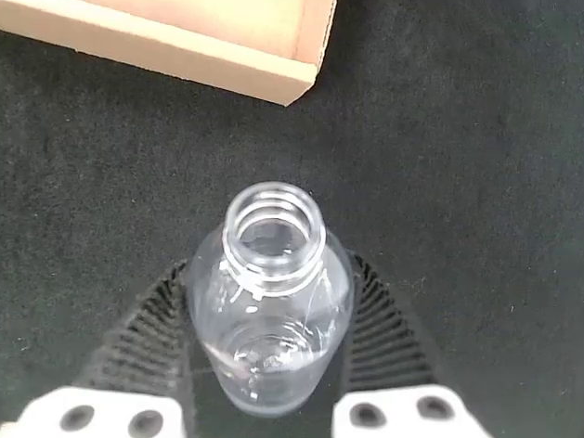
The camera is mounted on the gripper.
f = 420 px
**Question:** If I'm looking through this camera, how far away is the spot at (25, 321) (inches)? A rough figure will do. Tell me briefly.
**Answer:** The camera is separated from the spot at (25, 321) by 8 inches.

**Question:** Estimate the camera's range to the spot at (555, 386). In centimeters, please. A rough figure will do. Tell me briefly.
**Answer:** Looking through the camera, the spot at (555, 386) is about 27 centimeters away.

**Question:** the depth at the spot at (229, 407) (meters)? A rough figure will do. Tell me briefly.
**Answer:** Along the camera's viewing axis, the spot at (229, 407) is 0.23 meters out.

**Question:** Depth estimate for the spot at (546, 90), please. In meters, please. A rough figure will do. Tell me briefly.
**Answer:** The distance between the lens and the spot at (546, 90) is 0.24 meters.

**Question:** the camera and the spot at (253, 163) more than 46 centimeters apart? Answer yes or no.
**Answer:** no

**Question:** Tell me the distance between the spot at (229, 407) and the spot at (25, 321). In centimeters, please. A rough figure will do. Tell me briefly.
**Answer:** The straight-line distance between the spot at (229, 407) and the spot at (25, 321) is 11 centimeters.

